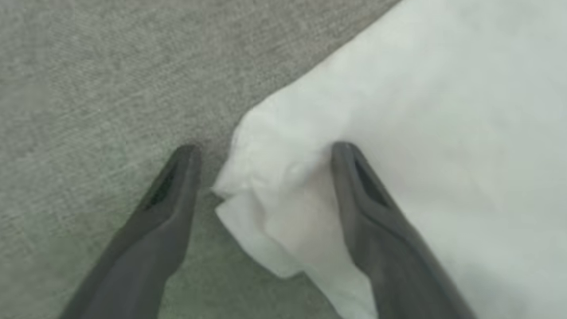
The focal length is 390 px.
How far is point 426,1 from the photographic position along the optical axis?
10.6 cm

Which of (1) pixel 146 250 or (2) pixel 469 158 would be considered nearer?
(1) pixel 146 250

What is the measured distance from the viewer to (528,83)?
0.360 feet

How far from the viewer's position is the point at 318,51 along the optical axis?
0.11m

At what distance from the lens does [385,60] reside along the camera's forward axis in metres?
0.11

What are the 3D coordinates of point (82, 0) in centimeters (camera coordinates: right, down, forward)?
(-5.5, -4.4, 9.9)

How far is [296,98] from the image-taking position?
11.0cm

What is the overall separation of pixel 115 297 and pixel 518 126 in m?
0.11

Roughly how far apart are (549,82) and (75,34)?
0.13 meters

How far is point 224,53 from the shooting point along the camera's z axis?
105 millimetres

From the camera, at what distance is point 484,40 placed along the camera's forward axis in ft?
0.36

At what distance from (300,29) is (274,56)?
0.034 feet

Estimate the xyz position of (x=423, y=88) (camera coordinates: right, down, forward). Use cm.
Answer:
(3.9, -2.0, 11.0)

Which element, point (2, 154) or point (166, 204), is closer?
point (166, 204)

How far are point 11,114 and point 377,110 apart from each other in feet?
0.34

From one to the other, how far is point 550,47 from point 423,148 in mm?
43

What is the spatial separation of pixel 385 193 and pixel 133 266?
0.06 m

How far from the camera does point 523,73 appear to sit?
0.359ft

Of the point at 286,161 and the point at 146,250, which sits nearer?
the point at 146,250

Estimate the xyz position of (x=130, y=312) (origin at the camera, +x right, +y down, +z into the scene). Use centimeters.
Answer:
(-2.6, 2.6, 6.6)

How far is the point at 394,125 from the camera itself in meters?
0.11
